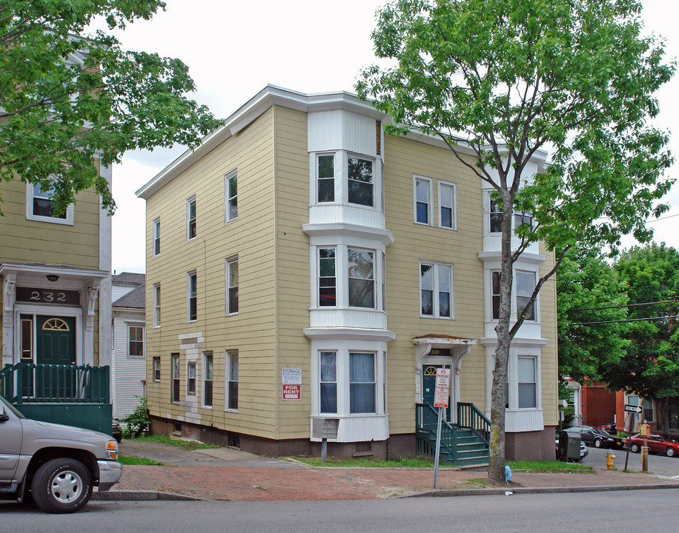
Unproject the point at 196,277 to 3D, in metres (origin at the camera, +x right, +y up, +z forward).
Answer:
(-5.16, -0.41, 24.27)

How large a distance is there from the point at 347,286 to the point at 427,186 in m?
5.32

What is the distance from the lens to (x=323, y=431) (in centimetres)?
1836

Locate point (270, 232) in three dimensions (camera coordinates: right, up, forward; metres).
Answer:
(-1.97, 0.98, 19.17)

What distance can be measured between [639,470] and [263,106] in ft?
65.7

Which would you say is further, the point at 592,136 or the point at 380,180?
the point at 380,180

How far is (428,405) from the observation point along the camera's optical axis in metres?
20.6

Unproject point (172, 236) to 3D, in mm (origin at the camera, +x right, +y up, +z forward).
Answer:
(-6499, 1167, 26250)

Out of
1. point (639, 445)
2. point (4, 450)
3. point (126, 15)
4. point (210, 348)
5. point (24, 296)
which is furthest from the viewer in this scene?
point (639, 445)

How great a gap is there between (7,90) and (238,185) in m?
10.0

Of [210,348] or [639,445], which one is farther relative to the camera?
[639,445]

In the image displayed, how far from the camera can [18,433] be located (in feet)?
31.1

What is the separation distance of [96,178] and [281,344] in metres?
7.03

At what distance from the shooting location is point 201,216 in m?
23.8

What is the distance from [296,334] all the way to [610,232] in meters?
8.69

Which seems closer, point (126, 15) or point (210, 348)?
point (126, 15)

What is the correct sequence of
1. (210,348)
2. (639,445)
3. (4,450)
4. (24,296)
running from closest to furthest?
(4,450), (24,296), (210,348), (639,445)

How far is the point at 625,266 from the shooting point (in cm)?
4322

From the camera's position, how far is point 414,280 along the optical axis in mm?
21453

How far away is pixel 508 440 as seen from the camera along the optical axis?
2270 cm

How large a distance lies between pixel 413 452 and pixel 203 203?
11053 millimetres

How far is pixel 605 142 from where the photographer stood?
56.1 ft

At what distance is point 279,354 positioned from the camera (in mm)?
18438
